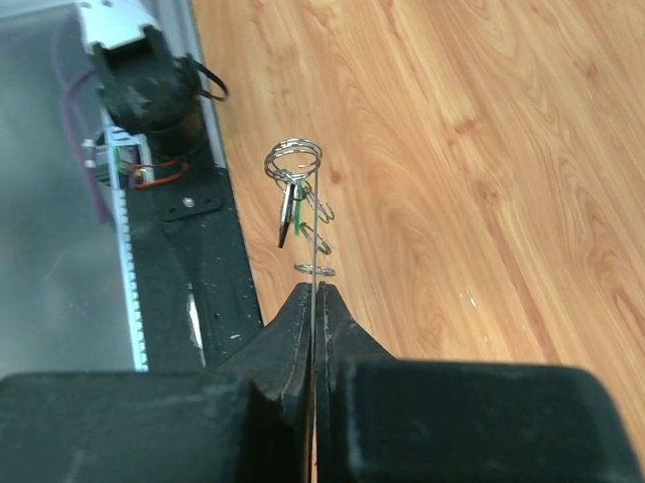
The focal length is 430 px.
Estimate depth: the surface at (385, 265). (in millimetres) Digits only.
456
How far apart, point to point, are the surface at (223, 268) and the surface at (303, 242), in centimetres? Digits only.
8.9
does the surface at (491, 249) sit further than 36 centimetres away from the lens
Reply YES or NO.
YES.
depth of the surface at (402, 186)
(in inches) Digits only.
19.1
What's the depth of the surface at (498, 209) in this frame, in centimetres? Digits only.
47.6
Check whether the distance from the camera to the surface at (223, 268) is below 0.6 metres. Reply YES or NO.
YES.
